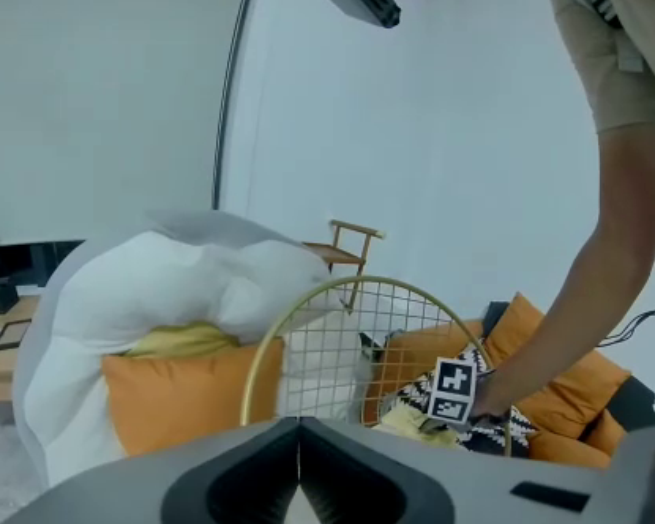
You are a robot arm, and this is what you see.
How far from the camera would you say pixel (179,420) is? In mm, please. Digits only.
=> 312
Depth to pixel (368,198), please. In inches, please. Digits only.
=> 52.9
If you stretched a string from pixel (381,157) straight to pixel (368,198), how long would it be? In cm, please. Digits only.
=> 23.5
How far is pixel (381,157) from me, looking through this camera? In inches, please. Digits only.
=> 50.4
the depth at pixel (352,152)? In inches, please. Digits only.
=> 46.5
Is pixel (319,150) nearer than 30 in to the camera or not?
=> no
